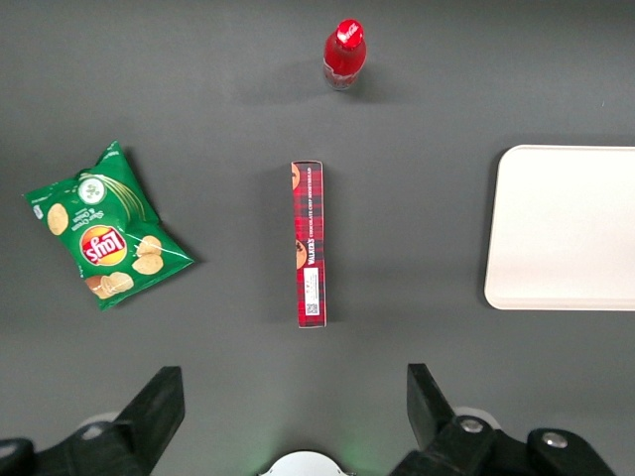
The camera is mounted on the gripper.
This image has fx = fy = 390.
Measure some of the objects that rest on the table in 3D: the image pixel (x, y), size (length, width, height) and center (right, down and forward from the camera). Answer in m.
- red bottle: [345, 48]; [0.050, 0.046, 0.142]; [0.031, -0.215, 0.471] m
- green chip bag: [117, 242]; [0.188, 0.137, 0.082]; [-0.287, -0.014, 0.544] m

